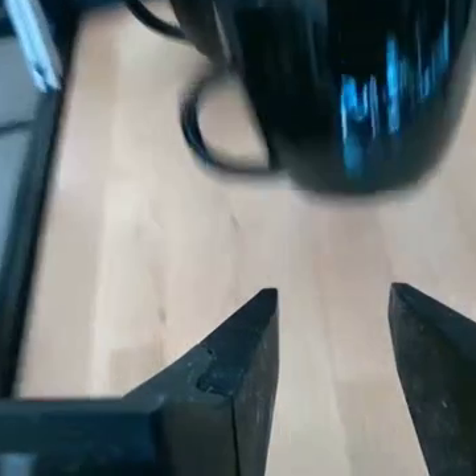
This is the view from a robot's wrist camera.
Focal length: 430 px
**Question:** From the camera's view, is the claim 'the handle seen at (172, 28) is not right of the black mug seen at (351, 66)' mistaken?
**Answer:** no

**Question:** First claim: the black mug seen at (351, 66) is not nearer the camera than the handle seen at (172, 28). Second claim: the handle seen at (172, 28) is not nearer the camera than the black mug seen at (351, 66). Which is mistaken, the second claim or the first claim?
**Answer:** the first claim

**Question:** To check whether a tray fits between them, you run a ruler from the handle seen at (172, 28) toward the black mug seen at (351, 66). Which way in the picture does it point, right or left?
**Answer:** right

